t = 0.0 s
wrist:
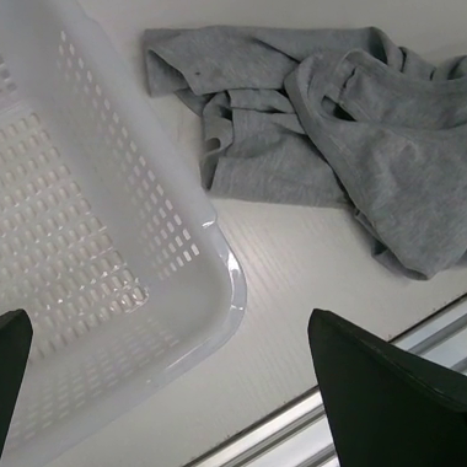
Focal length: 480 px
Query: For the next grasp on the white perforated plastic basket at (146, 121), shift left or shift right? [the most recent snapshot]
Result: left
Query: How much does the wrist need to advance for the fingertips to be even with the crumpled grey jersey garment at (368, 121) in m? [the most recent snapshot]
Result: roughly 0.247 meters
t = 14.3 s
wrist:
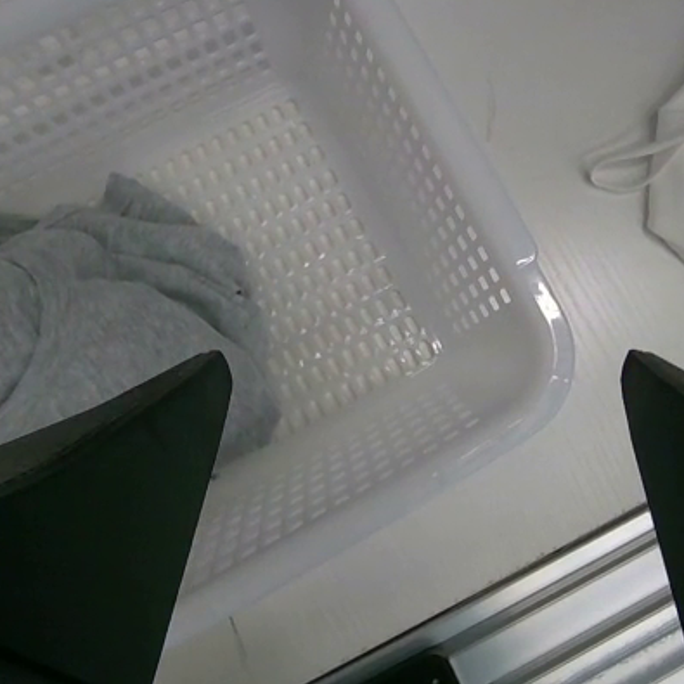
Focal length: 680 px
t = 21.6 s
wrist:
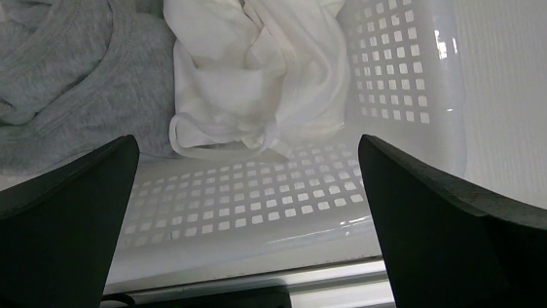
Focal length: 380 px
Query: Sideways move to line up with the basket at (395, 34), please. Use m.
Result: right 0.093 meters
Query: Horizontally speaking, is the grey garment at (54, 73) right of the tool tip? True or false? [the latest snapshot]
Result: false
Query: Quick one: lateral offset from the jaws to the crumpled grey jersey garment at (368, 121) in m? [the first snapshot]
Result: right 0.155 meters
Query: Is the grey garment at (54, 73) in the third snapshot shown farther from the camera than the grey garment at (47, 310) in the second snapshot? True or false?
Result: false
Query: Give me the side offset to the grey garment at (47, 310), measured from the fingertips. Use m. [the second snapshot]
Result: left 0.163 meters
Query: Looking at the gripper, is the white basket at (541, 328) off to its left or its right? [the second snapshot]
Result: right
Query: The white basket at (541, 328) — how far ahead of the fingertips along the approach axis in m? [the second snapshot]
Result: roughly 0.081 meters
